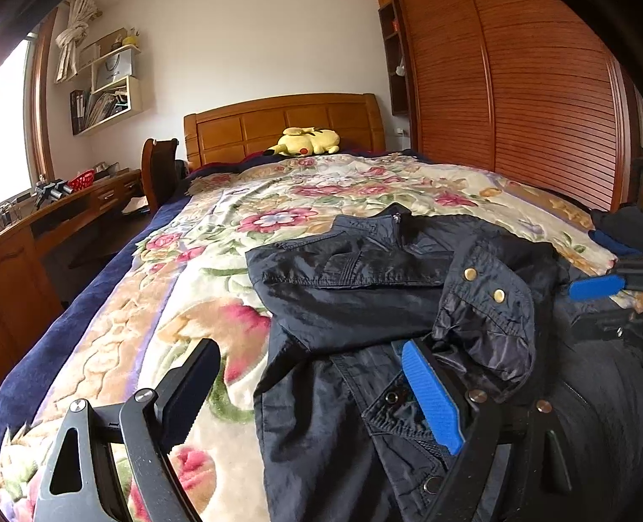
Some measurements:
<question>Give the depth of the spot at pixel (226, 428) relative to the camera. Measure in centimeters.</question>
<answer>About 17.4 cm.</answer>
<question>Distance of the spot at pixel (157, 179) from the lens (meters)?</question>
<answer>It's about 0.994 m away.</answer>
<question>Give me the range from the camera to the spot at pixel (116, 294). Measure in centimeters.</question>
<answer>I'd estimate 38.0 cm.</answer>
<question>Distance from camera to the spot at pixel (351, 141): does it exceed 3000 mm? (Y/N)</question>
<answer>N.</answer>
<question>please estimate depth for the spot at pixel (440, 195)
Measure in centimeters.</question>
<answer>The spot at pixel (440, 195) sits about 73.7 cm away.</answer>
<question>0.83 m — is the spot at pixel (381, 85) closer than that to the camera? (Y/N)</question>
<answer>N.</answer>
